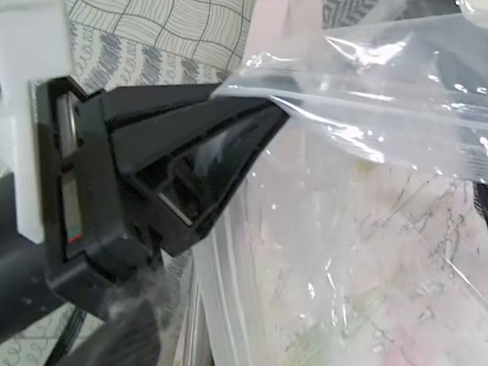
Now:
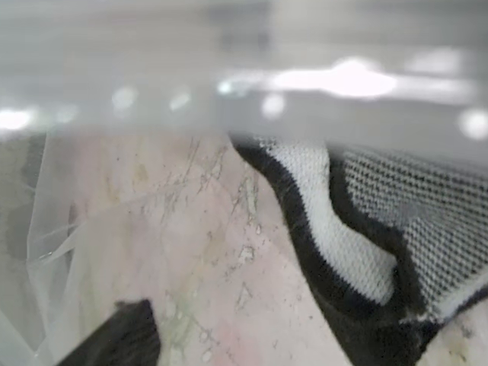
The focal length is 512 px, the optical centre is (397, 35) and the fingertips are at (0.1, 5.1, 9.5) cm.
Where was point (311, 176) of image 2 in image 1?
out of view
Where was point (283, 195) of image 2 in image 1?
out of view
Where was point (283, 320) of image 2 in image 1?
[461, 338]
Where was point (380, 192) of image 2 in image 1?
out of view
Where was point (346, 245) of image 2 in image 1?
out of view
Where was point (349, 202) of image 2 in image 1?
out of view
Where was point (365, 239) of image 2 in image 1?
out of view
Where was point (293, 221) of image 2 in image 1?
out of view
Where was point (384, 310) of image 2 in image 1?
out of view
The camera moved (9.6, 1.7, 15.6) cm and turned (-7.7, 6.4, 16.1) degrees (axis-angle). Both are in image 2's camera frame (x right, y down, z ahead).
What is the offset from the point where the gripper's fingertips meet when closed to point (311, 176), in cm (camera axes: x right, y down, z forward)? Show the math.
Match in image 1: out of view, so can't triangulate
Estimated depth ≈ 16.1 cm
Right of the camera ≈ -2.7 cm
Down from the camera ≈ 4.1 cm
From the fingertips = (right, down, depth) - fingertips = (-2.7, 4.1, 16.1) - (0.1, 5.1, 9.5) = (-2.8, -1.0, 6.6) cm
Between the fingers? no
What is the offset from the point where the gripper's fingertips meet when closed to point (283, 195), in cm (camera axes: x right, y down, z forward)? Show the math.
Match in image 1: out of view, so can't triangulate
Estimated depth ≈ 16.9 cm
Right of the camera ≈ -3.8 cm
Down from the camera ≈ 4.9 cm
From the fingertips = (right, down, depth) - fingertips = (-3.8, 4.9, 16.9) - (0.1, 5.1, 9.5) = (-3.9, -0.2, 7.4) cm
Between the fingers? no
